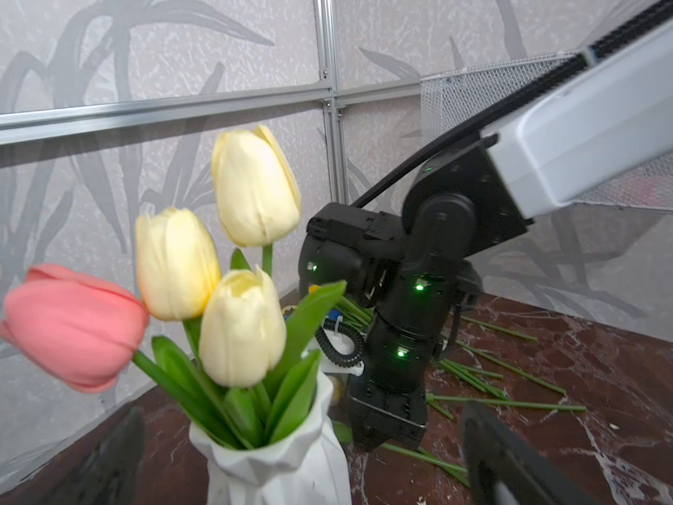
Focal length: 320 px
In pixel coordinates where y counts downward from the top row, which of the cream tulip at pixel 257,194 or the white faceted vase has the smaller y value?
the cream tulip
If a tool must reach the white faceted vase from the side not facing the pink artificial tulip at pixel 76,322, is that left or right, from the camera's view?
right
If every pixel's x is replaced by the image width minus x, which side of the white faceted vase does the pink artificial tulip at pixel 76,322 land on, left or right?
right
